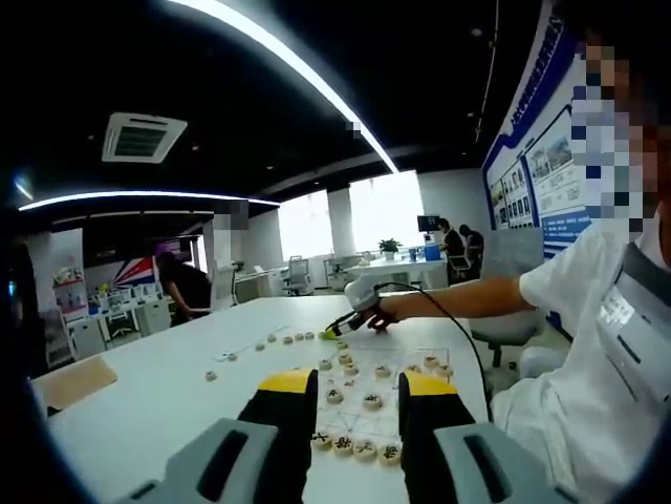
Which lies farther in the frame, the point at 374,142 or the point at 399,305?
the point at 374,142

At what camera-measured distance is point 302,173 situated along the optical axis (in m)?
4.453

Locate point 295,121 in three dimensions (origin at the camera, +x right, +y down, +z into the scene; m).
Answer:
(-0.788, -2.119, 2.541)

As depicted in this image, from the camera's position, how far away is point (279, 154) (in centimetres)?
343.1

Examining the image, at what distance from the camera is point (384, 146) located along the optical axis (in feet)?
10.872

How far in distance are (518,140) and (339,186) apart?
13.579ft

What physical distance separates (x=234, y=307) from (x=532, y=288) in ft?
4.246

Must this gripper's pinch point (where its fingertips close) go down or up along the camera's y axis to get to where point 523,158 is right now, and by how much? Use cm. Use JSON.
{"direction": "up", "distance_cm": 140.5}

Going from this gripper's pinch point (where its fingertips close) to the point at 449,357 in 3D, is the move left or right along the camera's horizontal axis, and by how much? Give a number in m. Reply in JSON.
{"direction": "right", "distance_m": 0.193}

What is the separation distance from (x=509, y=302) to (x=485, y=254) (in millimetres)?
1096

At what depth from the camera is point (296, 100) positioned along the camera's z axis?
206.9 centimetres

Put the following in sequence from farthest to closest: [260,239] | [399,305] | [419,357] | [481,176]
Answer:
[260,239]
[481,176]
[399,305]
[419,357]

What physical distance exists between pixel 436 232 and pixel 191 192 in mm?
5129

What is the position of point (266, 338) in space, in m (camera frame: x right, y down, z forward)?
(-0.245, 0.195, 0.593)

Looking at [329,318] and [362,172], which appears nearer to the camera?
[329,318]

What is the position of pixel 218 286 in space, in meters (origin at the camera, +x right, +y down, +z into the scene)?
(-1.142, 0.125, 1.671)

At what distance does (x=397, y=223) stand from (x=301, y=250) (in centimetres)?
255.9

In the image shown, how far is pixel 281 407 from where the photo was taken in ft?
0.230

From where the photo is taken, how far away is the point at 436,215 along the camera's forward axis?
4387mm

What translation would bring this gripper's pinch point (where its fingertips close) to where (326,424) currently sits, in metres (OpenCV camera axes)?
(-0.030, 0.157, 0.124)

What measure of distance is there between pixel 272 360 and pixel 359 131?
293.9 centimetres

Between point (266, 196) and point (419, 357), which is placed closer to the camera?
point (419, 357)

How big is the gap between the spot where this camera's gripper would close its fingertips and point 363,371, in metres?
0.296

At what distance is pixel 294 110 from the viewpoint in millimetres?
2284

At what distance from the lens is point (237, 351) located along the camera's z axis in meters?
0.527

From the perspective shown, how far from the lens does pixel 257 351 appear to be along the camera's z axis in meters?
0.522

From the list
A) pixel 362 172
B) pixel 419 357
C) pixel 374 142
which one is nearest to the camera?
pixel 419 357
